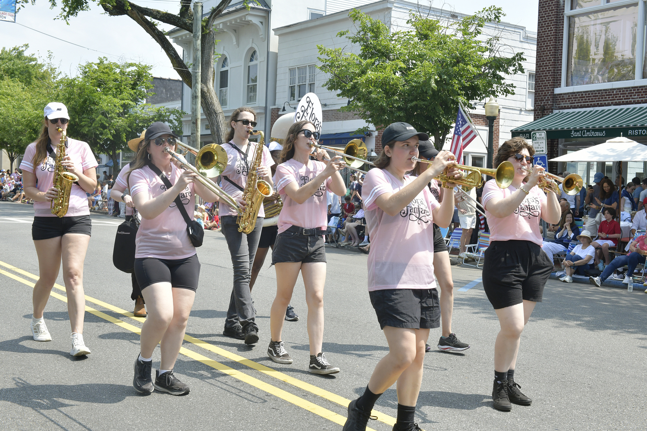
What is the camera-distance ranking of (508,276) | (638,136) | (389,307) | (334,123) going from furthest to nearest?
(334,123)
(638,136)
(508,276)
(389,307)

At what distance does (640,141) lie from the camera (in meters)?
17.0

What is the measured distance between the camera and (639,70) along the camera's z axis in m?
16.9

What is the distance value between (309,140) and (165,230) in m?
1.42

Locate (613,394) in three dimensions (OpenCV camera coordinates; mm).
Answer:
(2252, 1388, 4770)

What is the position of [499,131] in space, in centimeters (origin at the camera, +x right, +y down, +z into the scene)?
(763, -365, 2661)

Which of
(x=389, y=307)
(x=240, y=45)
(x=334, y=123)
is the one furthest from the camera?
(x=240, y=45)

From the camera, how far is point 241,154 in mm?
5855

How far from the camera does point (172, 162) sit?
4.44 m

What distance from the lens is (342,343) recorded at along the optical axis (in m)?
5.96

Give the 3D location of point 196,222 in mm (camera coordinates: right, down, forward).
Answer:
(-903, 50, 4352)

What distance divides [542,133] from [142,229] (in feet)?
34.4

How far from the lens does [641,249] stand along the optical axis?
10.8 m

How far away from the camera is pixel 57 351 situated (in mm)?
5398

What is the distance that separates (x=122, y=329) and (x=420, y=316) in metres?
3.84

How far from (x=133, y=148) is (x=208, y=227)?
14849mm

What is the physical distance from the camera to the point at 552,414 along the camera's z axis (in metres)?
4.24

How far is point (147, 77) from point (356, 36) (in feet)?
61.6

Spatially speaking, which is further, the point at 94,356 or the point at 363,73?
the point at 363,73

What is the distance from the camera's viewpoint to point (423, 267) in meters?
3.51

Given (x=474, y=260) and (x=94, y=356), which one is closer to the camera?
(x=94, y=356)

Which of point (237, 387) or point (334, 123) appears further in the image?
point (334, 123)

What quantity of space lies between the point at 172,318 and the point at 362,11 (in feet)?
75.2
